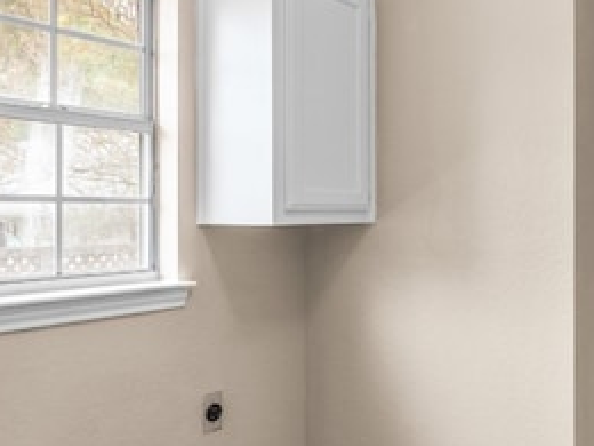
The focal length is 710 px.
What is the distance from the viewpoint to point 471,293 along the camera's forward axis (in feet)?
6.71

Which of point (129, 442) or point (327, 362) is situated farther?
point (327, 362)

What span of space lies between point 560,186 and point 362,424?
40.3 inches

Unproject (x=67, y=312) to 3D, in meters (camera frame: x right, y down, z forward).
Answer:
(-0.56, 0.22, 1.84)

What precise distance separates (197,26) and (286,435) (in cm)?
136

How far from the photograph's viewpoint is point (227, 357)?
7.33ft

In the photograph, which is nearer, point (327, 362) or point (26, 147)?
point (26, 147)

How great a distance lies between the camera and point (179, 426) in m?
2.11

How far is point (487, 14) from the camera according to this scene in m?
1.99

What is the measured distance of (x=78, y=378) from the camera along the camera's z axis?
188cm

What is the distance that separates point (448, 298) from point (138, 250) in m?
0.92

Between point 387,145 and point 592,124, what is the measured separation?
63 cm

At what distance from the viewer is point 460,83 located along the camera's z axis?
2.06 metres

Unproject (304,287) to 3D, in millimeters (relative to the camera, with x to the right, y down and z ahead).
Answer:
(38, 221, 2496)

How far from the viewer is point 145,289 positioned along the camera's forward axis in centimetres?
198

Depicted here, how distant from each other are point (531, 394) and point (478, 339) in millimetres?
213

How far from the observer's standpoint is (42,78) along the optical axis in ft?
6.25

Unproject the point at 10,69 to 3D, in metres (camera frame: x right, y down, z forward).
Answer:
(-0.70, -0.38, 1.85)

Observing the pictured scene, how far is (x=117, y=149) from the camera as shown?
6.82 ft

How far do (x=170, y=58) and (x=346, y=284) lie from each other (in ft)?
2.95
